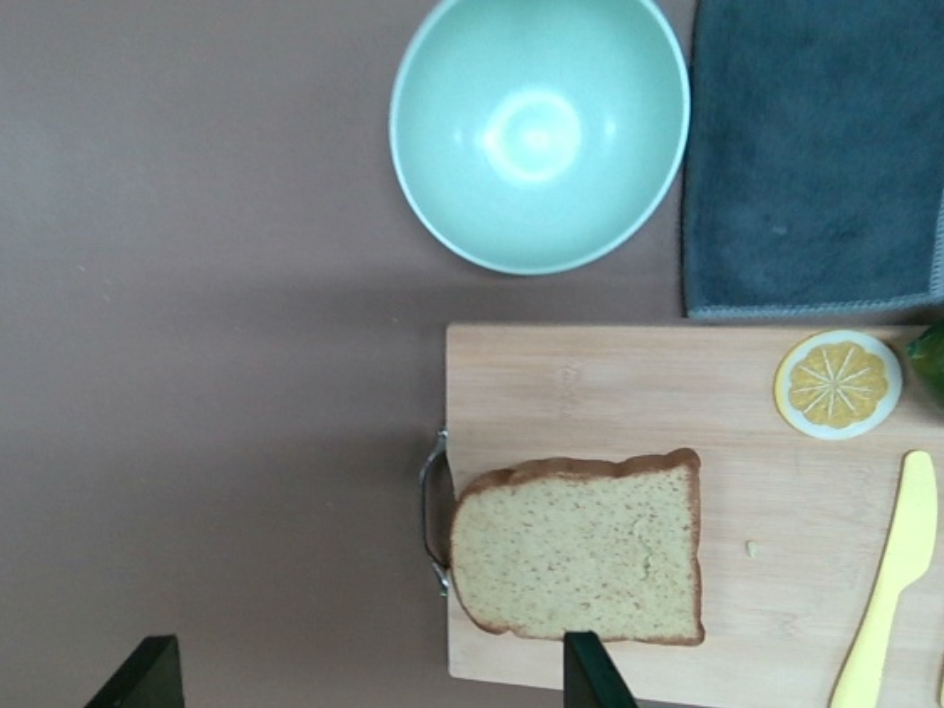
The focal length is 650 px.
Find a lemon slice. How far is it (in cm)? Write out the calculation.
Position in the image: (839, 385)
Opposite edges: (838, 331), (838, 438)
Size in the image = 438 - 331 = 107 px
True size ≈ 5.7 cm
Depth = focal length × true size / size in the image = 650 × 5.7 / 107 = 34.6 cm
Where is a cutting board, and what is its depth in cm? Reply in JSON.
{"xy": [798, 507], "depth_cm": 35.7}
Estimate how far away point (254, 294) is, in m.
0.399
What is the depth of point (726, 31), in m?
0.307
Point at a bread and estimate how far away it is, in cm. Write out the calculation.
Position in the image: (564, 544)
Opposite edges: (451, 551), (696, 546)
Size in the image = √((696 - 451)² + (551 - 546)²) = 245 px
True size ≈ 13.8 cm
Depth = focal length × true size / size in the image = 650 × 13.8 / 245 = 36.6 cm
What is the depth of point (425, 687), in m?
0.451
